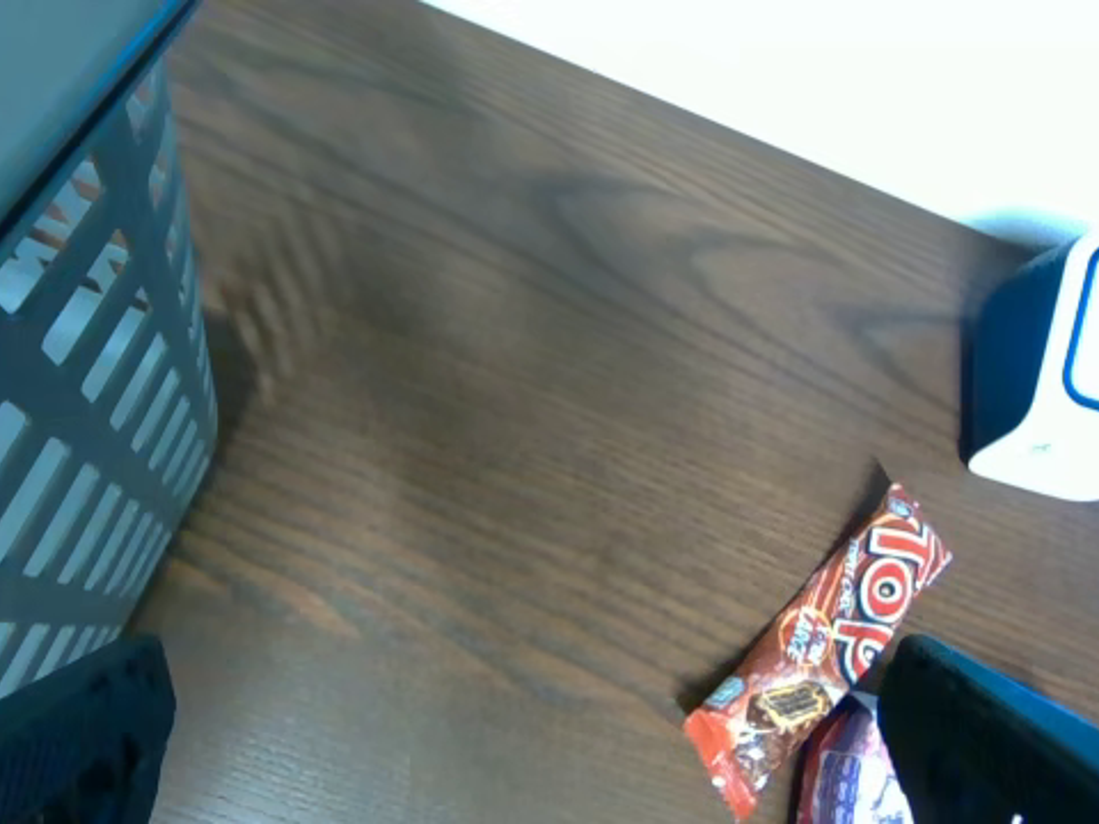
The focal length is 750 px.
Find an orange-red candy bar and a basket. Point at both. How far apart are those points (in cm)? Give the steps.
Orange-red candy bar: pixel (827, 637), depth ≈ 34.7 cm
Basket: pixel (3, 385), depth ≈ 13.8 cm
Gap across the image ≈ 26.3 cm
Depth gap = 34.7 - 13.8 = 20.9 cm
Total distance = √(gap across the image² + depth gap²) = √(26.3² + 20.9²) = 33.6 cm
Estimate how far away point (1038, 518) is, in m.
0.422
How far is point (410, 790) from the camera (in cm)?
31.0
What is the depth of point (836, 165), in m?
0.461
